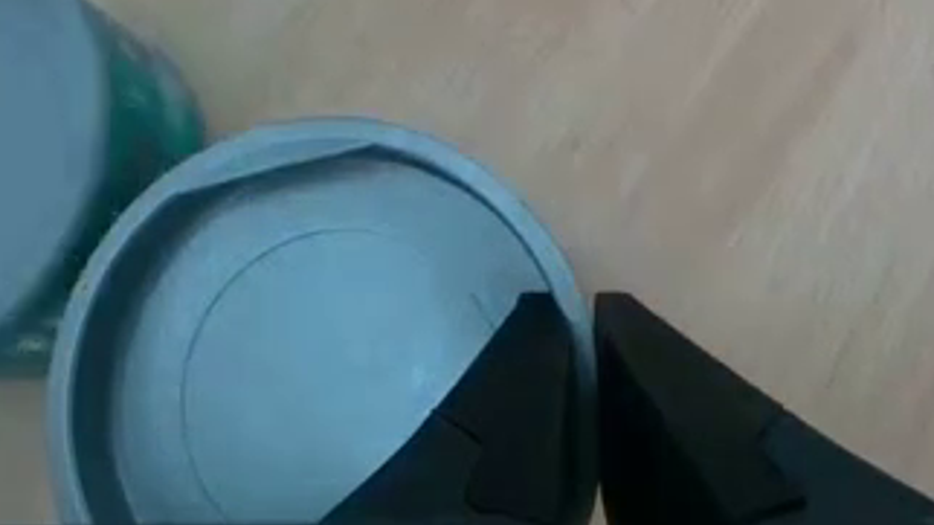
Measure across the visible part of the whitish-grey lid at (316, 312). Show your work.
Real size: about 6.3 cm
Endpoints: (51, 414), (542, 226)
Size in the image = sqrt((542 - 51)^2 + (414 - 226)^2) = 526 px
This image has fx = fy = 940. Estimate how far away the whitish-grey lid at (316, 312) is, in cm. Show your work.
Distance from the camera = focal length * real size / size in the image = 940 * 6.3 / 526 = 11.3 cm
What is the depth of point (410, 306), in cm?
11.4
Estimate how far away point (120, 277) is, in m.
0.115
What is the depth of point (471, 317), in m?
0.113
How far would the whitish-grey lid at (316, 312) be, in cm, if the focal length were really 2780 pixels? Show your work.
Distance from the camera = focal length * real size / size in the image = 2780 * 6.3 / 526 = 33.3 cm
